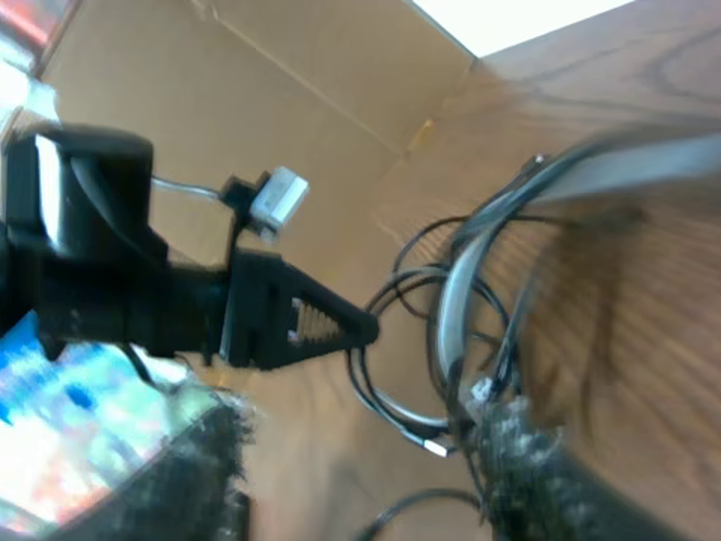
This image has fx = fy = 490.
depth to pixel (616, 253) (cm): 33.1
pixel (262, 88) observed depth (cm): 84.6
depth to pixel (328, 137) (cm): 88.9
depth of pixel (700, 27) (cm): 38.9
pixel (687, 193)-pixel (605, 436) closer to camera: pixel (605, 436)
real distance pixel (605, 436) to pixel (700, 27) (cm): 33.6
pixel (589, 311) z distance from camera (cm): 32.4
